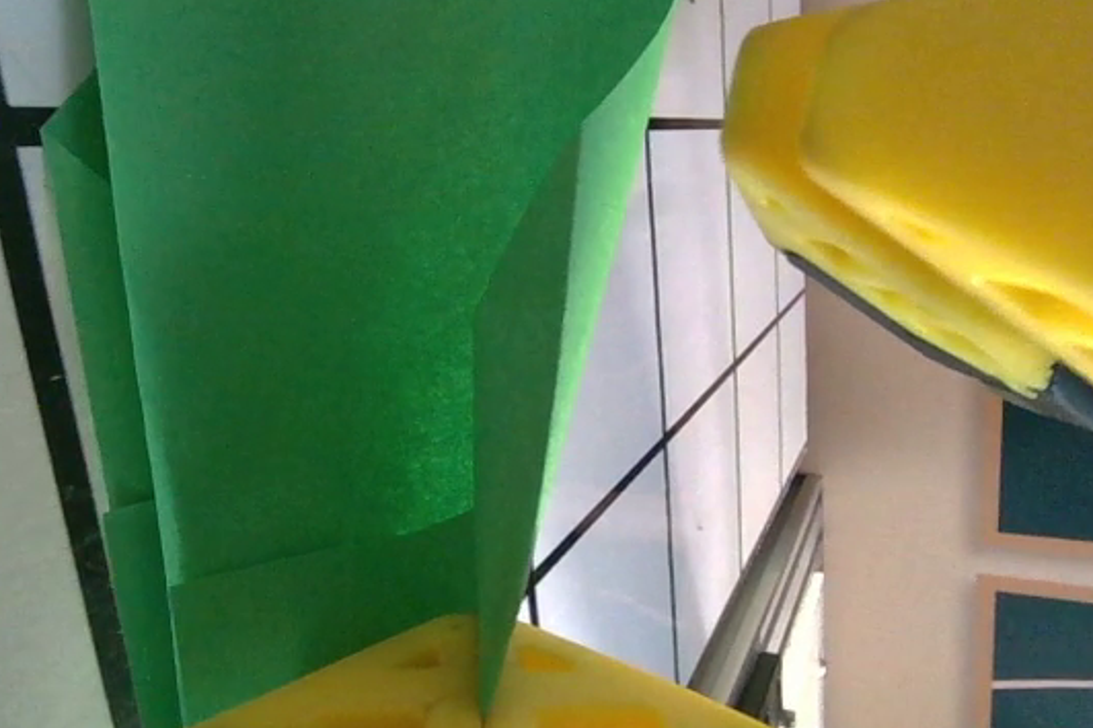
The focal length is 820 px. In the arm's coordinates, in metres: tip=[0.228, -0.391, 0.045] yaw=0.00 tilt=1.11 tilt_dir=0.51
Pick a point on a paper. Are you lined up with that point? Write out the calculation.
Paper: at (383, 175)
Where the gripper would land if lowered straight down: (250, 614)
Gap right in the image ≈ -0.003 m
Gap up in the image ≈ 0.057 m
Image right, in the arm's axes = (cos(yaw), sin(yaw)) = (cos(0.00), sin(0.00)) = (1.000, 0.000)
Image up, in the arm's axes = (-sin(yaw), cos(yaw)) = (0.000, 1.000)
Move = gap right * image right + gap up * image up = -0.003 * (1.000, 0.000) + 0.057 * (0.000, 1.000) = (-0.003, 0.057) m
Target = tip + move = (0.228, -0.391) + (-0.003, 0.057) = (0.225, -0.334) m
Distance to move = sqrt((-0.003)^2 + 0.057^2) = 0.057 m
Lined up (within 0.02 m)? 0.057 >= 0.02, so no
